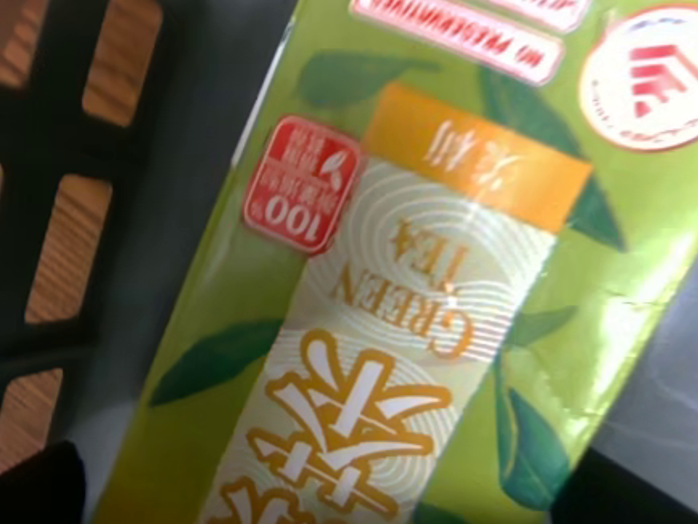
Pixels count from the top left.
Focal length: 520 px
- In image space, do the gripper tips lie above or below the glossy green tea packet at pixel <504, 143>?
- Below.
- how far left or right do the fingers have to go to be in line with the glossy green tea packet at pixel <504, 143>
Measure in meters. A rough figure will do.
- 0.03 meters right.
